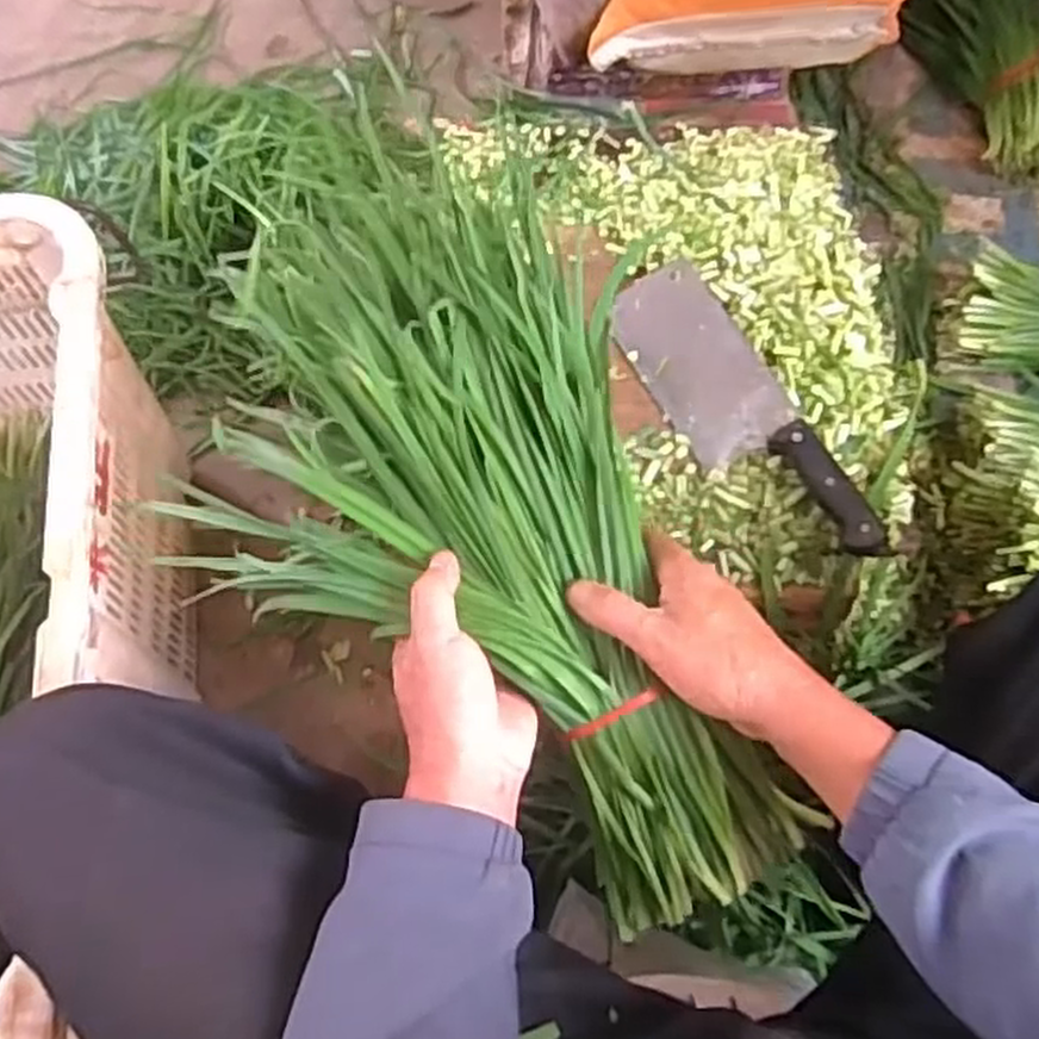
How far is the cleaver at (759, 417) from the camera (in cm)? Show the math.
Endpoints: (650, 272), (861, 556)
Real span ≈ 27.0 cm
Span in the image = √((861 − 650)² + (556 − 272)²) = 354 px
Focal length ≈ 940 px
Depth = focal length × real span / span in the image = 940 × 27.0 / 354 = 71.7 cm
